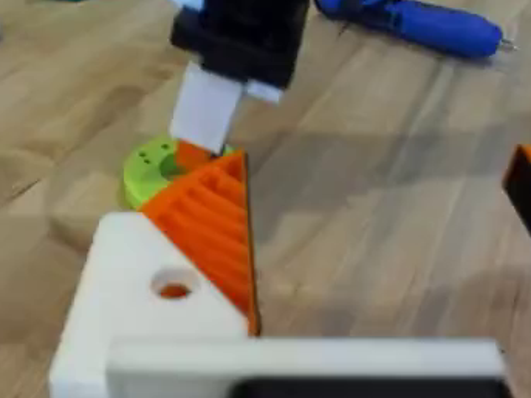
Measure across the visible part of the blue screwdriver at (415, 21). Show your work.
Actual span ≈ 4.1 cm
Edges: (411, 40), (419, 3)
Span in the image = √((419 − 411)² + (40 − 3)²) = 38 px
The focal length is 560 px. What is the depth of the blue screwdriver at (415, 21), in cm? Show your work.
Depth = focal length × actual span ÷ span in the image = 560 × 4.1 ÷ 38 = 60.4 cm
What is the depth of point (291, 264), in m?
0.372
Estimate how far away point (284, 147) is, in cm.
47.1
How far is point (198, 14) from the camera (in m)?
0.293
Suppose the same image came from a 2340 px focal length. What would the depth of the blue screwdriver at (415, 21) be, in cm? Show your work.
Depth = focal length × actual span ÷ span in the image = 2340 × 4.1 ÷ 38 = 252.5 cm
